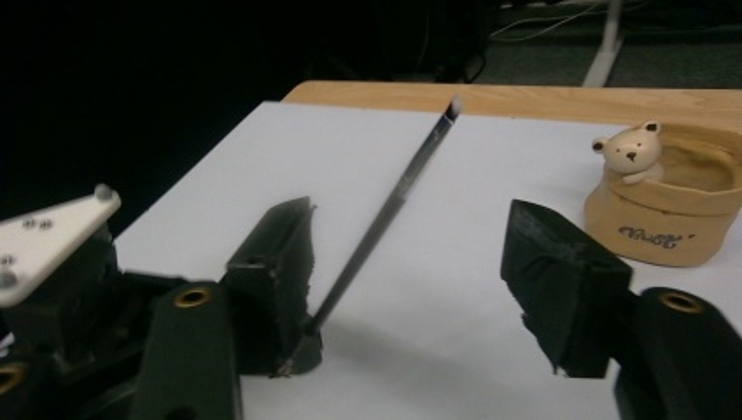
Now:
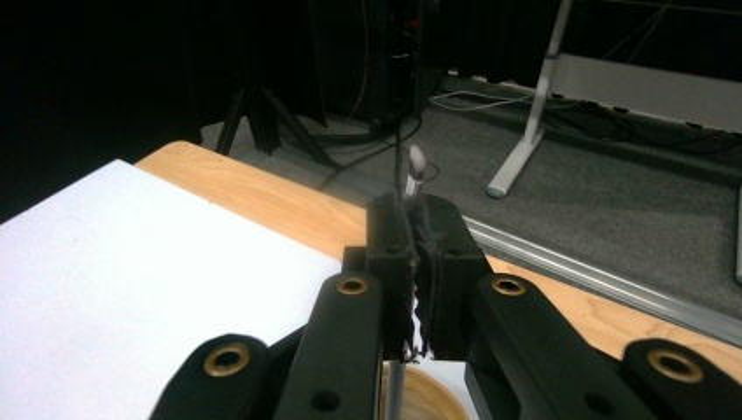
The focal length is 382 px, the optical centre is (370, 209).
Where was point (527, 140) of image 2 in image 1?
[607, 48]
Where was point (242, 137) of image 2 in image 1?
hidden
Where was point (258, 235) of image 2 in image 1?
[423, 118]
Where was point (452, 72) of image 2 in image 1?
[506, 6]
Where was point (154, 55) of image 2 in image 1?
[235, 42]
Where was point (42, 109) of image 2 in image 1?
[162, 105]
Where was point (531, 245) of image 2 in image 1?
hidden
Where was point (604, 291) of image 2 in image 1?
hidden
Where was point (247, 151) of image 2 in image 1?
hidden
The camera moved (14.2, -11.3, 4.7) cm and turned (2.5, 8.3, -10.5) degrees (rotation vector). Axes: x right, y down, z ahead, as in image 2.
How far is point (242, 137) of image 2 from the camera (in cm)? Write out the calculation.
Same point in image 1: hidden, so can't triangulate
Estimated depth ≈ 176.8 cm
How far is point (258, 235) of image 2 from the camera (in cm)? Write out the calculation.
Same point in image 1: (423, 118)
Lens distortion: small
Corrected for the turn = (423, 118) rotated by (-2.5, -8.3, 10.5) degrees = (381, 142)
Parallax in x = 381 - 258 = 123 px
Pixels from centre = 381 - 370 = 11 px
Depth = (focal length · move right - pixels from centre · move ahead) / parallax = (382 · 14.2 - 11 · 4.7) / 123 = (5424.4 - 51.7) / 123 = 5372.7 / 123 = 43.7 cm
